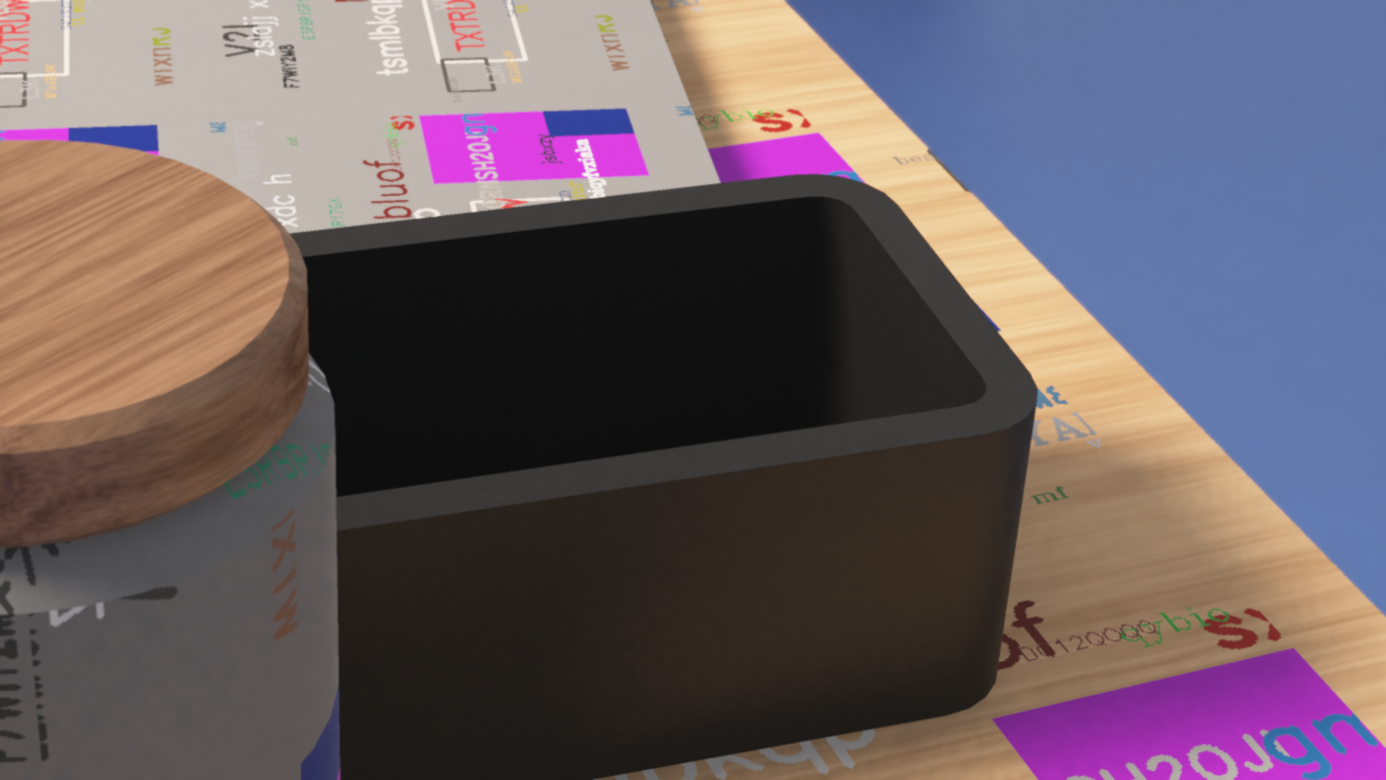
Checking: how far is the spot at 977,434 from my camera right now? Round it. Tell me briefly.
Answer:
Close to 43 centimetres.
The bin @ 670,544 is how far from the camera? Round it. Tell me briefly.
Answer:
Depth: 42 centimetres.
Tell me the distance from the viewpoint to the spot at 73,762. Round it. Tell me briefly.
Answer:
Looks like 30 centimetres.
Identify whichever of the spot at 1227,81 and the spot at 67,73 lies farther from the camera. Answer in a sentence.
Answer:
The spot at 1227,81 is further away.
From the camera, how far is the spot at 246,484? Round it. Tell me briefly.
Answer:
About 31 centimetres.
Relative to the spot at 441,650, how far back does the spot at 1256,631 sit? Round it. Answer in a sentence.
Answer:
Depth difference is 7 centimetres.
